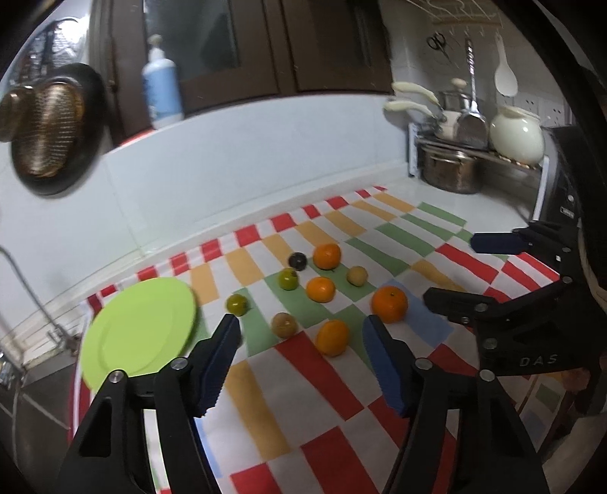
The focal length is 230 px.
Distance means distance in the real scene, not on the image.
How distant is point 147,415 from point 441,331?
0.328 metres

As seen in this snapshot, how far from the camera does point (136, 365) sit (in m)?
0.214

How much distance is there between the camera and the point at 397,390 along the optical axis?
6.6cm

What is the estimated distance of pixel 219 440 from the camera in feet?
0.492

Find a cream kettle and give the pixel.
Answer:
(516, 133)

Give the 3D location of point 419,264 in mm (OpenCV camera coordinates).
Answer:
(169, 9, 302)

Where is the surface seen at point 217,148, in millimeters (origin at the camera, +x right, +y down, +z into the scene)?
(-144, -189, 354)

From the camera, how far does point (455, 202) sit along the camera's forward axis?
452 mm

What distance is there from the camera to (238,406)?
7.06 inches

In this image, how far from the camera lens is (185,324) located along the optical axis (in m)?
0.251

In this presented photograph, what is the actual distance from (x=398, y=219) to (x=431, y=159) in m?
0.249

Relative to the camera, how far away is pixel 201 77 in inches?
12.58

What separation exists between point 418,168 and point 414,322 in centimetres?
53.4

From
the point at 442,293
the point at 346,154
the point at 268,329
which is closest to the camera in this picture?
the point at 442,293

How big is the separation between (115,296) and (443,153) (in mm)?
759

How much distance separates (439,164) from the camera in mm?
483

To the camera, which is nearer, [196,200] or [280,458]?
[280,458]

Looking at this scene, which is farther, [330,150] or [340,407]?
[330,150]
